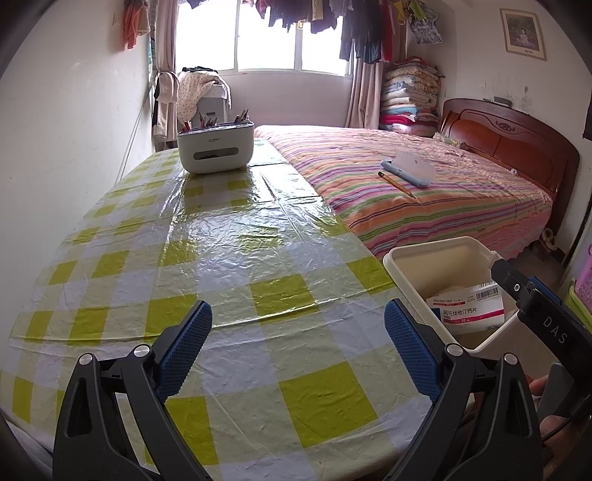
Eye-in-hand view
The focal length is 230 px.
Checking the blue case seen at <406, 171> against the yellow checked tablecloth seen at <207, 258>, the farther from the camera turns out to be the blue case.
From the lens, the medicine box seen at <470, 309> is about 254 millimeters away.
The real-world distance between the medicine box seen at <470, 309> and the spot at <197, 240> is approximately 409 millimeters.
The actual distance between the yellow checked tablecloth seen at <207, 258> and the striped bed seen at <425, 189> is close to 506 millimeters.
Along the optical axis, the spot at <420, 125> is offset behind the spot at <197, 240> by 1812 millimeters.
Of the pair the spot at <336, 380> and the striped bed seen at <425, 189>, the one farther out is the striped bed seen at <425, 189>.
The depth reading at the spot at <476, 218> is 524 millimeters.
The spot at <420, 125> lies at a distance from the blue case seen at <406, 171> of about 2258 millimeters.
